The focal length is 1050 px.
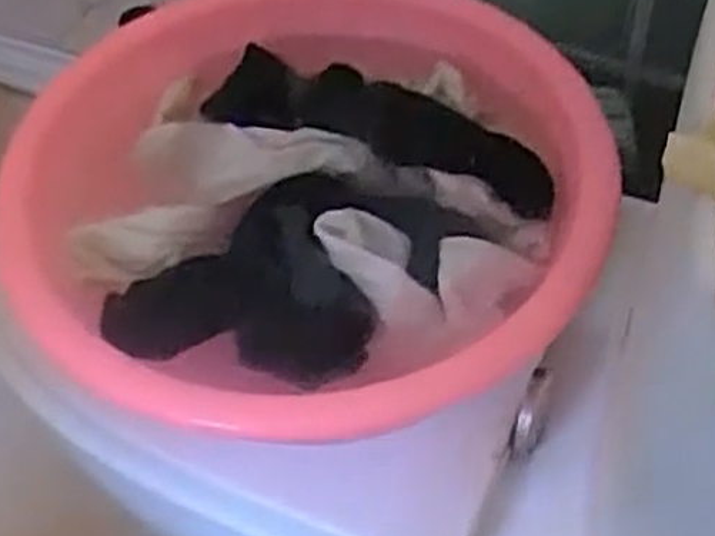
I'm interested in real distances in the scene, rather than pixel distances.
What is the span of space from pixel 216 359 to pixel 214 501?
122 mm

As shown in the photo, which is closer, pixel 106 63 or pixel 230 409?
pixel 230 409

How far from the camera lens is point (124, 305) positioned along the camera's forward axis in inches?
26.10

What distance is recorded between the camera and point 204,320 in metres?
0.666

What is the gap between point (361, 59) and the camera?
2.646 feet

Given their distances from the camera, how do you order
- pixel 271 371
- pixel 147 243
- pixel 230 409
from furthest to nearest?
pixel 147 243 → pixel 271 371 → pixel 230 409

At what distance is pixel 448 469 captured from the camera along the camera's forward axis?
694mm

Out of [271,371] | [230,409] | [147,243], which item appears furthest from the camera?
[147,243]

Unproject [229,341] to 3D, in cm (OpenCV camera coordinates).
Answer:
(-7.8, 4.5, 64.9)

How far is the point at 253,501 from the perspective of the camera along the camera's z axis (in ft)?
2.277

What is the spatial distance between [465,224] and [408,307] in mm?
75

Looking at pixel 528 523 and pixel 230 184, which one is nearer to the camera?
pixel 528 523

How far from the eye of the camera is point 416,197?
698mm

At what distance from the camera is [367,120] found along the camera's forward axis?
2.501 ft

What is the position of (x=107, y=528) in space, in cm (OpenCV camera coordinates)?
(-27.3, 28.6, 117.1)

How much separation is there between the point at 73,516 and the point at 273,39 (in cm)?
66.1

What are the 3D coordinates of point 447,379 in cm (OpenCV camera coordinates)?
(5.0, 6.2, 58.1)

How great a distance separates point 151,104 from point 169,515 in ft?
0.954

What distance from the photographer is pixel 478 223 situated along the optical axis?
688mm

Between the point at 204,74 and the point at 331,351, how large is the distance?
0.252 metres

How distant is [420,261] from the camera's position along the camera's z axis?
2.205 feet

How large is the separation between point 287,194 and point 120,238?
0.113 m

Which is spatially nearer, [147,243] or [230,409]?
[230,409]
